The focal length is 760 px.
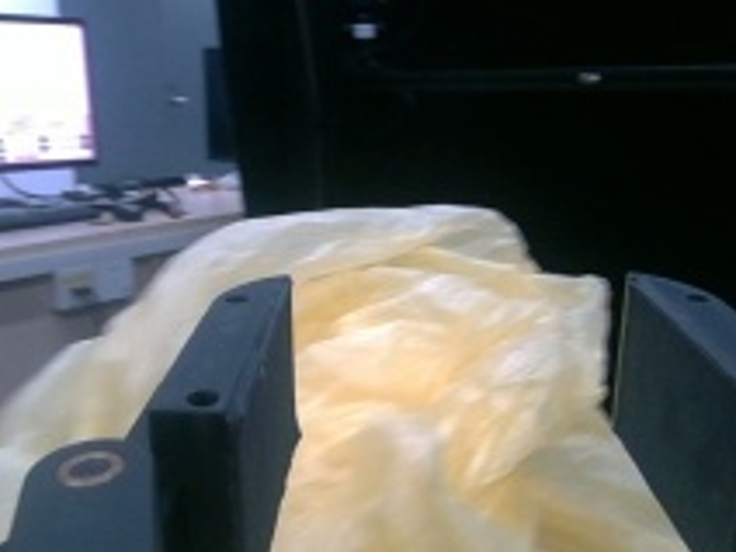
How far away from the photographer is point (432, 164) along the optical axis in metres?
1.537

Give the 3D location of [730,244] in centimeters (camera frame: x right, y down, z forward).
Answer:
(54.6, -4.7, 112.3)

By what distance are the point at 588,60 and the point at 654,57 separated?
0.378 feet

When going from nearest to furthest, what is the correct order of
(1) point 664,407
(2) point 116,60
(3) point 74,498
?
(3) point 74,498 → (1) point 664,407 → (2) point 116,60

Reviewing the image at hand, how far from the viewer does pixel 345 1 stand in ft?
4.976

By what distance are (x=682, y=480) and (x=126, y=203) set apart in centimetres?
185.2

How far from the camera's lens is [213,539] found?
7.6 cm

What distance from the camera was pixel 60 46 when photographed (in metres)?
1.796

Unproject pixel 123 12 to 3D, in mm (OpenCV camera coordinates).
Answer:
(-1420, -1534, 4433)

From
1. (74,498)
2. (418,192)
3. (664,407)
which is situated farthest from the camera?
(418,192)

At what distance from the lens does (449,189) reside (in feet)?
4.966

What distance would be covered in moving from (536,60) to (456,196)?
1.014ft

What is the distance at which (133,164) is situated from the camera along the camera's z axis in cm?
462.2

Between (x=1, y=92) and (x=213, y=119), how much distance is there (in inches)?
28.77

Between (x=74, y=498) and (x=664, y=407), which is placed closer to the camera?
(x=74, y=498)

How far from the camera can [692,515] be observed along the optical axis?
0.084 m

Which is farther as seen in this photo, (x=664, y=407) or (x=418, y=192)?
(x=418, y=192)

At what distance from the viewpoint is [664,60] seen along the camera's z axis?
115.4cm

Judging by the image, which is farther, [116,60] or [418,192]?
[116,60]

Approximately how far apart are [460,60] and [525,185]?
27.9 centimetres

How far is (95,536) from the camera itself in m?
0.060

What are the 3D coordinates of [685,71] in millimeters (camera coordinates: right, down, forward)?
(472, -303, 1113)

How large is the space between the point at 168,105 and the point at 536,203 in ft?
12.468
